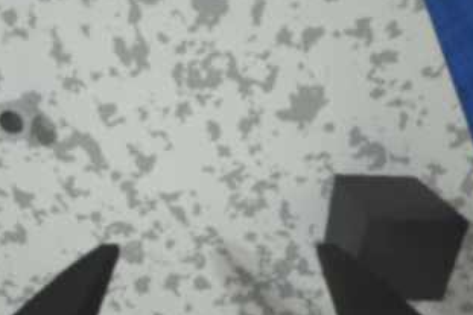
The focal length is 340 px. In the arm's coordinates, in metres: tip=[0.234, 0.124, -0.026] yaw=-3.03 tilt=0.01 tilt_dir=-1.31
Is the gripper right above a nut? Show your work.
Nut: pixel (6, 122)
Spot straight below the gripper: (219, 181)
Gap right in the picture ≈ -0.091 m
Gap up in the picture ≈ 0.030 m
Picture right, in the arm's axes = (cos(yaw), sin(yaw)) = (cos(-3.03), sin(-3.03)) = (-0.994, -0.111)
Picture up, in the arm's axes = (-sin(yaw), cos(yaw)) = (0.111, -0.994)
Move = gap right · picture right + gap up · picture up = -0.091 · (-0.994, -0.111) + 0.030 · (0.111, -0.994) = (0.094, -0.020) m
Target = tip + move = (0.234, 0.124) + (0.094, -0.020) = (0.328, 0.104) m
Distance to move = √(0.094² + (-0.020)²) = 0.096 m
Lined up (within 0.02 m)? 0.096 ≥ 0.02, so no
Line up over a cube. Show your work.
Cube: pixel (397, 232)
Spot straight below the gripper: (219, 181)
Gap right in the picture ≈ 0.067 m
Gap up in the picture ≈ -0.002 m
Picture right, in the arm's axes = (cos(yaw), sin(yaw)) = (cos(-3.03), sin(-3.03)) = (-0.994, -0.111)
Picture up, in the arm's axes = (-sin(yaw), cos(yaw)) = (0.111, -0.994)
Move = gap right · picture right + gap up · picture up = 0.067 · (-0.994, -0.111) + (-0.002) · (0.111, -0.994) = (-0.067, -0.005) m
Target = tip + move = (0.234, 0.124) + (-0.067, -0.005) = (0.167, 0.119) m
Distance to move = √((-0.067)² + (-0.005)²) = 0.067 m
Lined up to begin with (within 0.02 m)? 0.067 ≥ 0.02, so no
